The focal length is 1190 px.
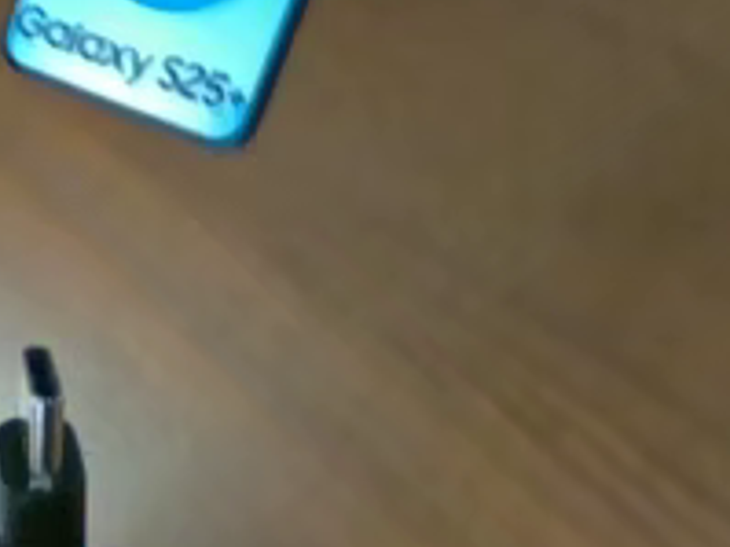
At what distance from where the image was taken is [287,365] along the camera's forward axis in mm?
537

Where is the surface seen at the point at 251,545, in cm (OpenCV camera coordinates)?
(-4.9, 11.4, 51.6)

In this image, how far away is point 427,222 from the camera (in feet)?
1.76

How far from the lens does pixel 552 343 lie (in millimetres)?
500

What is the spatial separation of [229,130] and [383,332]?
24.2cm

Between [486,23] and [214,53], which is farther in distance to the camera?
[486,23]

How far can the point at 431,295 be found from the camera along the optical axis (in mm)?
525

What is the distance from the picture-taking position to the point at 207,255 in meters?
0.57

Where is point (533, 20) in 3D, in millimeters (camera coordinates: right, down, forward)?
(72, -112, 549)

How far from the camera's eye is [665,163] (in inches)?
20.00

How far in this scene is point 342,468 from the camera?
513 millimetres

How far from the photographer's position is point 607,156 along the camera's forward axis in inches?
20.35

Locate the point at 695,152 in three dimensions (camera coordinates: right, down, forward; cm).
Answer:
(12.4, -4.9, 50.5)

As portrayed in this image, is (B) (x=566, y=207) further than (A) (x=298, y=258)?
No

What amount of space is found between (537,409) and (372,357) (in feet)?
0.23

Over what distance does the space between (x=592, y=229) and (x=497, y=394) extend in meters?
0.08

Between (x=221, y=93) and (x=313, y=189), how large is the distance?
0.27 meters

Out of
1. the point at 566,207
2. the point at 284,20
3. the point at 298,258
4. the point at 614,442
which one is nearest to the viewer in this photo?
the point at 284,20

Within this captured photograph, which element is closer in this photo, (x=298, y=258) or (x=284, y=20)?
(x=284, y=20)

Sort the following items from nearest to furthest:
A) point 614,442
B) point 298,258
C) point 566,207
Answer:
point 614,442 < point 566,207 < point 298,258

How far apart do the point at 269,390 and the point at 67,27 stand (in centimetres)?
26.3

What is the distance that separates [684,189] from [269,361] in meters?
0.18

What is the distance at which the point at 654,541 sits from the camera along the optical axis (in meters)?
0.46
